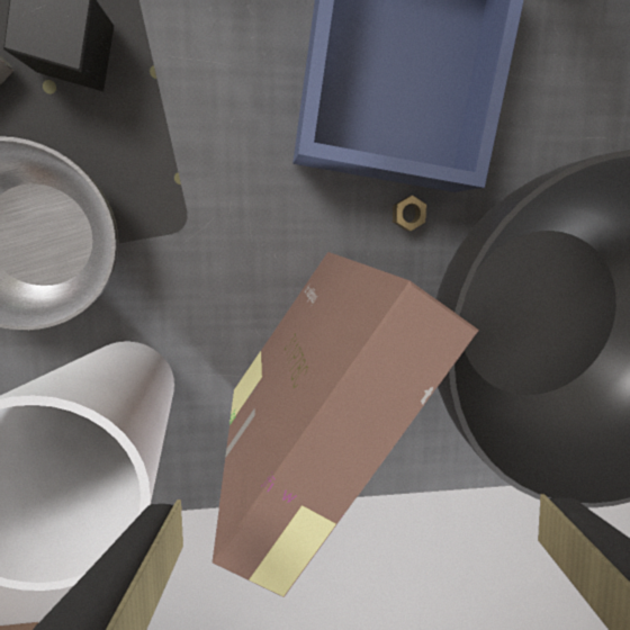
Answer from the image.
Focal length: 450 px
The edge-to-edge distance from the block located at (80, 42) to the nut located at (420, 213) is 16 centimetres.
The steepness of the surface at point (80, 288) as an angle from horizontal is 37 deg.
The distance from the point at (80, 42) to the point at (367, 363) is 18 centimetres.
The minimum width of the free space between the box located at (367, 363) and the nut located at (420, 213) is 3 centimetres.
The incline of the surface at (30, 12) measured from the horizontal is 0 deg.
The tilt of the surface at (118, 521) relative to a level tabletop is 84 deg.
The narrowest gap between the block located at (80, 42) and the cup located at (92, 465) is 12 centimetres.
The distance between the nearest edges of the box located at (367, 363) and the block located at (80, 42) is 14 centimetres.
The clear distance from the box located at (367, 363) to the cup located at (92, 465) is 2 centimetres.
